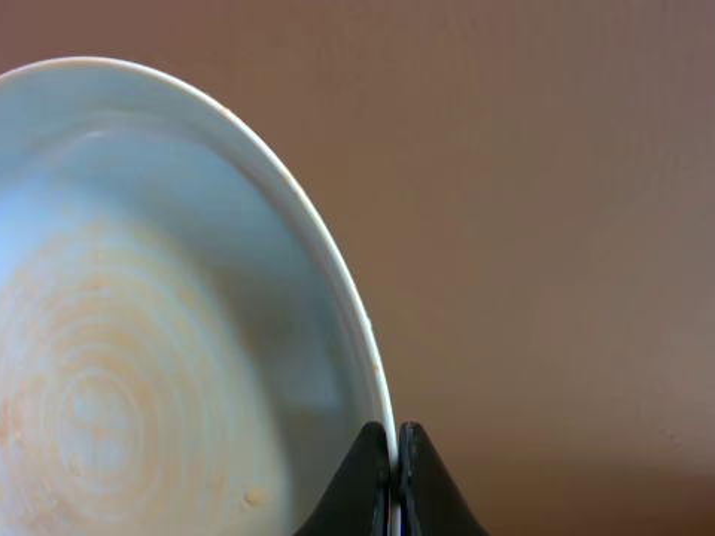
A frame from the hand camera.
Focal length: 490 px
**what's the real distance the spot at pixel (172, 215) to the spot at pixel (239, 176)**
~0.9 inches

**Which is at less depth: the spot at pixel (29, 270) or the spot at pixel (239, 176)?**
The spot at pixel (239, 176)

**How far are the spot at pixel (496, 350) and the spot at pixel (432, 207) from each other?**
~5.1 inches

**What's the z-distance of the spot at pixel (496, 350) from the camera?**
~15.2 inches

